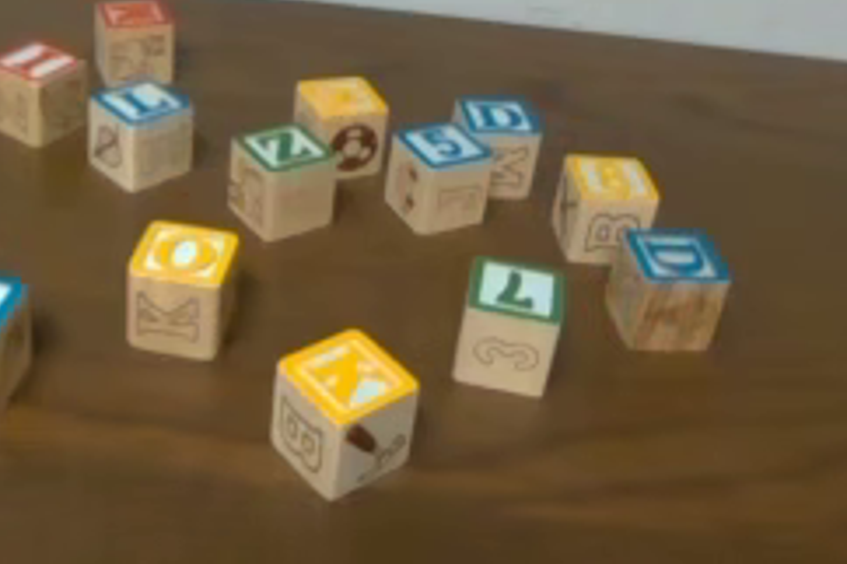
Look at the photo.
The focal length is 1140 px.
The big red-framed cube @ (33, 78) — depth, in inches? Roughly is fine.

Roughly 18 inches from the viewpoint.

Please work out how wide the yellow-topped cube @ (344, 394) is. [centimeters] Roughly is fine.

I'd put it at 4 centimeters.

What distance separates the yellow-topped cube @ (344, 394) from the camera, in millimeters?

Roughly 310 millimeters from the viewpoint.

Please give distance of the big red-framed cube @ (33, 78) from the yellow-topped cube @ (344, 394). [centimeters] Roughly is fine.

Around 21 centimeters.

